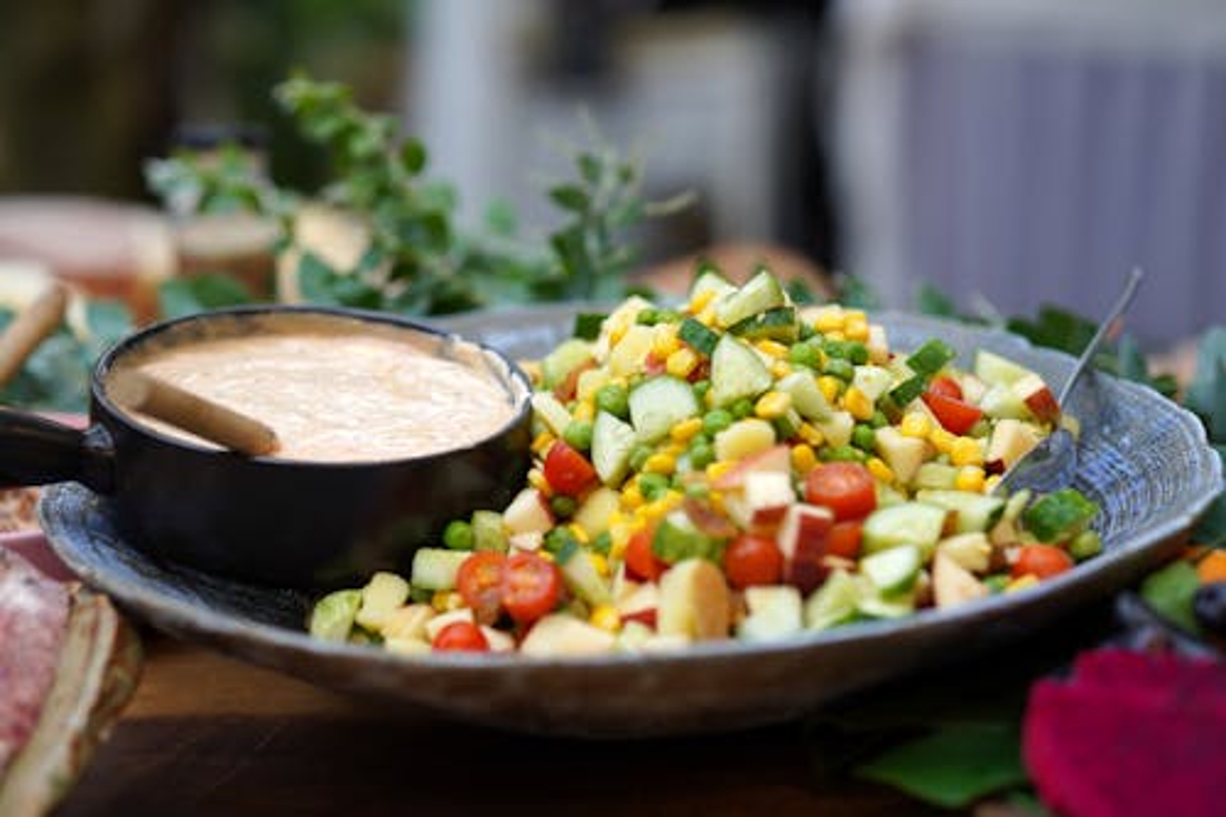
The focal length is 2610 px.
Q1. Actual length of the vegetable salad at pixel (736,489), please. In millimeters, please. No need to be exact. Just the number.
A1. 259

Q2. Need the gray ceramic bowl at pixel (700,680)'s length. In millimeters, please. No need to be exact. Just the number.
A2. 339

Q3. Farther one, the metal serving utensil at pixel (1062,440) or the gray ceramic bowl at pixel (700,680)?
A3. metal serving utensil

